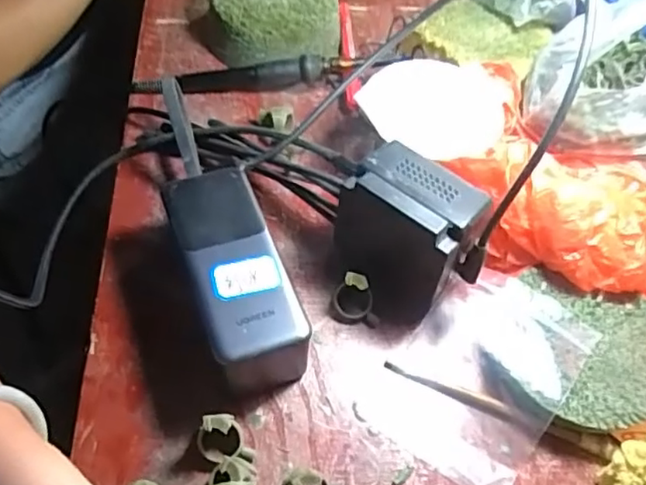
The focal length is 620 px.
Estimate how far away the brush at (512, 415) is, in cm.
36.2
